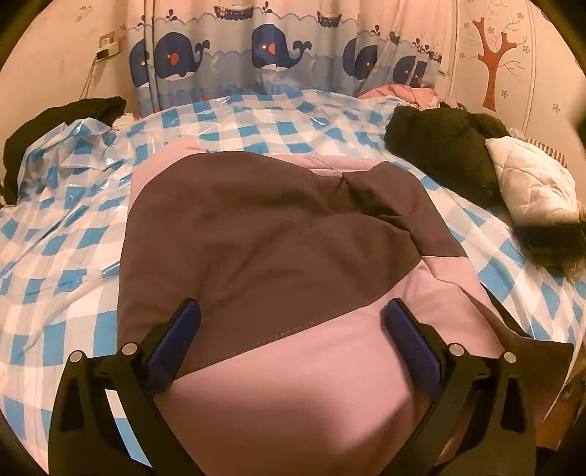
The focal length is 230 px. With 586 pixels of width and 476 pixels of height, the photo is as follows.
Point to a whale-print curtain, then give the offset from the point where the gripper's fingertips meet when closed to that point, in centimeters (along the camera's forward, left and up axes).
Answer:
(278, 55), offset (57.7, 5.6, 81.2)

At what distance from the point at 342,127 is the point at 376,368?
2.096 feet

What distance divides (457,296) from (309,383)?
10.4 cm

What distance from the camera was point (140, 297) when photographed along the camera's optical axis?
0.10 metres

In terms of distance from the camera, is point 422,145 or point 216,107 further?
point 216,107

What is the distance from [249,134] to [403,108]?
0.46m

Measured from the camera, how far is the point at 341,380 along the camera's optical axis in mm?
92

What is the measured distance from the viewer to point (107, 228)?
0.30 metres

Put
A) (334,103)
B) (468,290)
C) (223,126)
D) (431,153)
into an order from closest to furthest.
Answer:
(468,290), (431,153), (223,126), (334,103)

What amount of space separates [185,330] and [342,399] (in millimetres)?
81

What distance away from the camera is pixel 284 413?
0.08 m

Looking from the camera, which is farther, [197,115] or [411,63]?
[411,63]

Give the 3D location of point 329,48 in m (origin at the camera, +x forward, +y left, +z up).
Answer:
(0.752, -0.175, 0.888)

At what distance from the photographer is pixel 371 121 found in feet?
2.19

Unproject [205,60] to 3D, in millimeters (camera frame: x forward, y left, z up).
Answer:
(674, 367, 759)

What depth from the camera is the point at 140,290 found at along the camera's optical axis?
0.334ft

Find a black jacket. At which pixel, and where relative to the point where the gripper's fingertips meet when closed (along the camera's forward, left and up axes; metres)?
(439, 150), offset (0.308, -0.371, 0.258)

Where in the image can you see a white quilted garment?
(530,182)

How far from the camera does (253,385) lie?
90 millimetres

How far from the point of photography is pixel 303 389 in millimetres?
89
